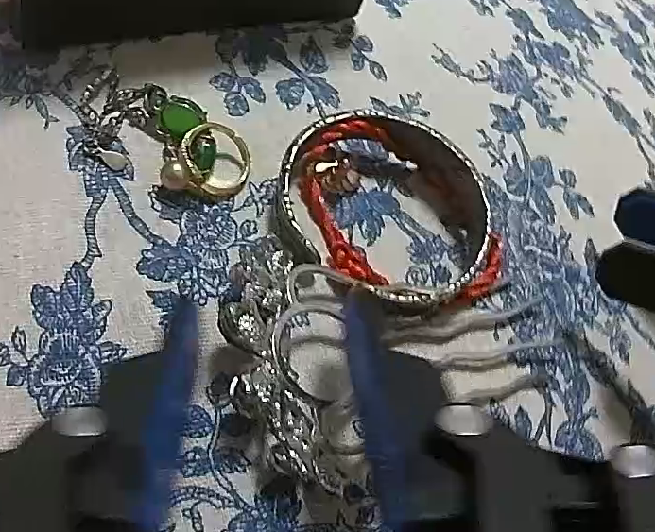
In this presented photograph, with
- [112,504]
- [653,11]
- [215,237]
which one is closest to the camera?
[112,504]

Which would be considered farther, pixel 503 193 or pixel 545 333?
pixel 503 193

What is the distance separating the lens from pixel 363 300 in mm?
116

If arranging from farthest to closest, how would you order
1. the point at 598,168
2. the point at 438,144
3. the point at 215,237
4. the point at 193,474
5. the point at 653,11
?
the point at 653,11 → the point at 598,168 → the point at 438,144 → the point at 215,237 → the point at 193,474

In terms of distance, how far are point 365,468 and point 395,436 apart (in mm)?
50

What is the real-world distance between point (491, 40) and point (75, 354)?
0.213 m

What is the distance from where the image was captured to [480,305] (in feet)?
0.532

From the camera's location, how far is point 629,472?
0.233 ft

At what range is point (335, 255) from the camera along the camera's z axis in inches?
6.03

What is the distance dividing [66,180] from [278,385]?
0.248ft

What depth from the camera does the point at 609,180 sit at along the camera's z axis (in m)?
0.214

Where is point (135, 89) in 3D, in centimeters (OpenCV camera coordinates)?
(-5.7, -5.2, 16.2)

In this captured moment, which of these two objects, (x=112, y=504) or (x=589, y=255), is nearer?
(x=112, y=504)

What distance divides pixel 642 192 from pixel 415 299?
3.19 inches

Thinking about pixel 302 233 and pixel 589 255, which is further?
pixel 589 255

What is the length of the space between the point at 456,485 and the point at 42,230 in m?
0.110

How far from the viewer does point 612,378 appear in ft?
0.541

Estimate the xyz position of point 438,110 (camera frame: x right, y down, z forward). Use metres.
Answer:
(0.040, -0.054, 0.200)

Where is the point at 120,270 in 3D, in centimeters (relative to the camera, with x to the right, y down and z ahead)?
(-4.9, 0.2, 13.3)

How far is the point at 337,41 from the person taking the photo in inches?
7.97

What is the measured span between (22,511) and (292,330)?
8.6 cm

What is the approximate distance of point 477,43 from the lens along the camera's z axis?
9.16 inches

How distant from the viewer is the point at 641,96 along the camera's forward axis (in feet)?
0.859
